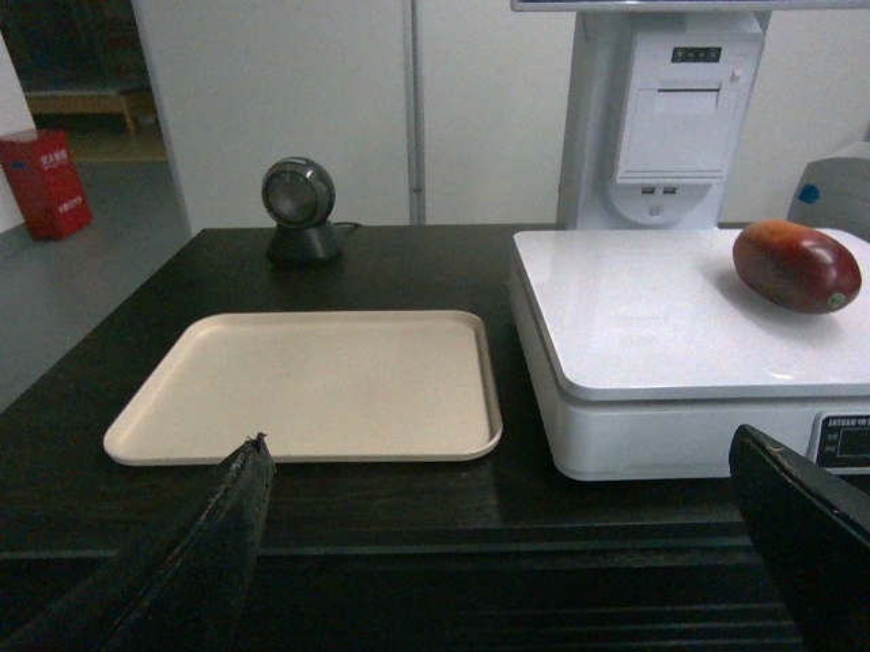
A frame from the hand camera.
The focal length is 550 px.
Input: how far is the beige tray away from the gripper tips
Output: Around 40 cm
